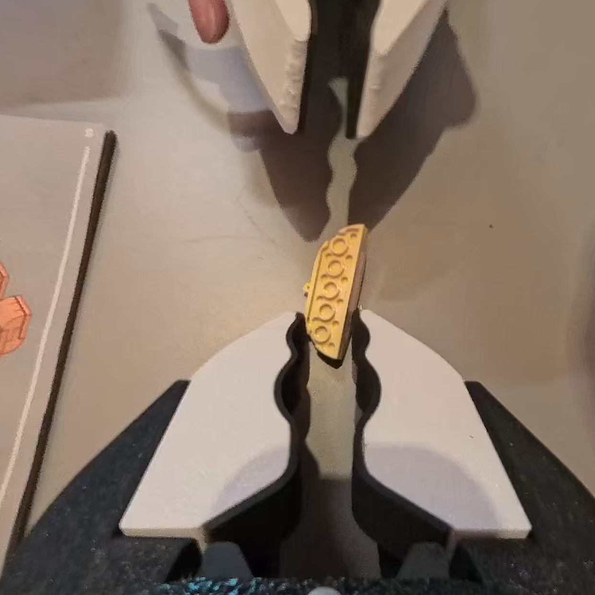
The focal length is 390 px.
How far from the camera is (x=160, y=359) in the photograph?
144 millimetres

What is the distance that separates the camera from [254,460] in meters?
0.071

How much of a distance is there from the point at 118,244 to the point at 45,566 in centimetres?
12.3

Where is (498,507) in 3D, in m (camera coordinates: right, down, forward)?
(0.034, 0.036, 0.058)

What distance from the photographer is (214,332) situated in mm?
147

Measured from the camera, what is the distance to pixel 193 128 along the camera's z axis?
0.176 meters

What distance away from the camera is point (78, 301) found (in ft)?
0.499

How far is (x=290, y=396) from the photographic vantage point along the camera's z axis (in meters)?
0.102

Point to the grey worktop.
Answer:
(518, 236)

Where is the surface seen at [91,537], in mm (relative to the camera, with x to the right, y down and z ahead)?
(-32, 39, 59)

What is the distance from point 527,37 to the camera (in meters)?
0.190

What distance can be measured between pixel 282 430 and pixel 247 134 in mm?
135

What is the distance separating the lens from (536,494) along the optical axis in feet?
0.197
